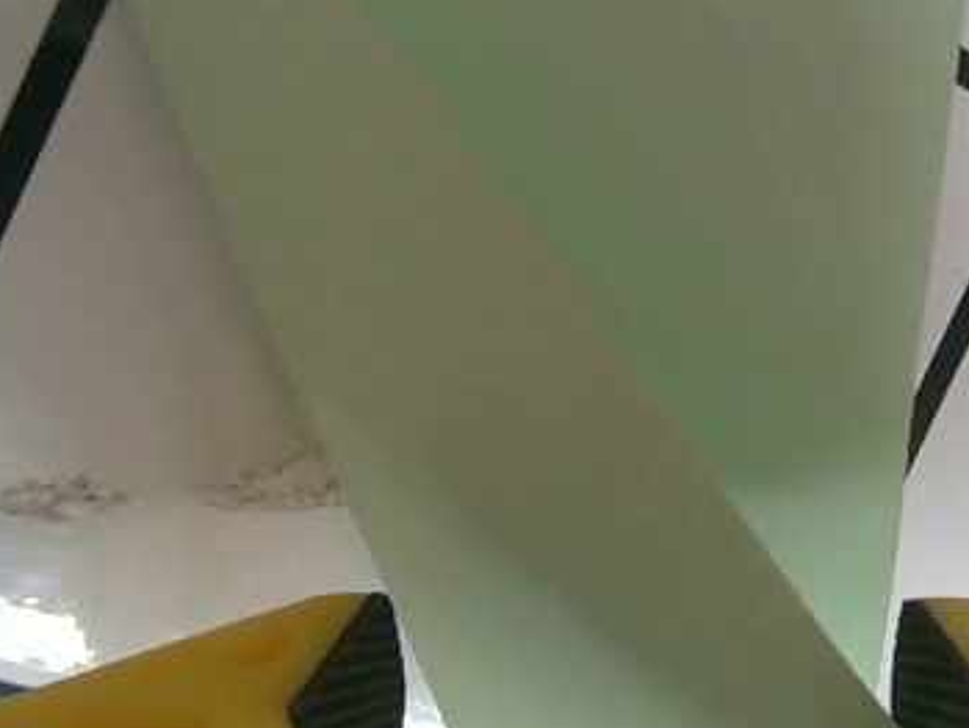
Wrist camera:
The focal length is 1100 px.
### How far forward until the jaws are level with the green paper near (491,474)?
0.2 inches.

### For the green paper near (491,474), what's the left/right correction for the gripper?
Left: 0.5 inches.

